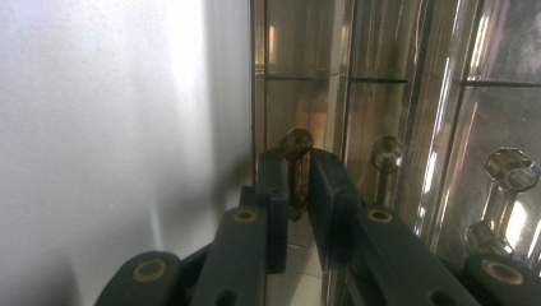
How much greater is the camera distance to the spot at pixel [304, 212] than to the spot at pixel [389, 233], in cm?
3 cm
Estimate depth: the spot at pixel [289, 116]. In cm, please.
9 cm
What's the depth of the spot at pixel [363, 278] in this frame, in cm?
7 cm
the depth at the spot at pixel [129, 59], in cm?
6 cm
How far does the spot at pixel [81, 29] sit from the spot at pixel [389, 233], in cm?
7 cm
For the log: distance between the spot at pixel [289, 116] and the spot at pixel [129, 59], in cm?
5 cm
Does the spot at pixel [167, 142] appear closer to the camera than the spot at pixel [81, 29] in this picture? True or false?
False
Find the distance between the spot at pixel [167, 142] and the spot at pixel [363, 278]. In cm, please.
6 cm
